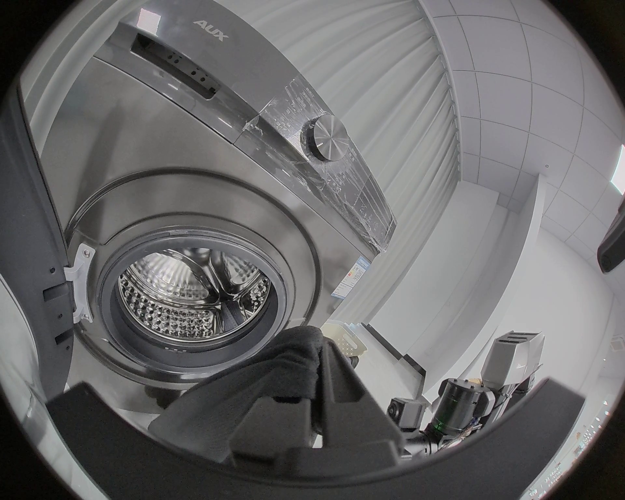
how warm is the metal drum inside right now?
Can't tell the drum's temperature from a photo.

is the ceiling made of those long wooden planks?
No, it's pale square panels.

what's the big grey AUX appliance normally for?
It's a washing machine, used for washing clothes.

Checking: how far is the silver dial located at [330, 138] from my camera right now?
0.183 metres.

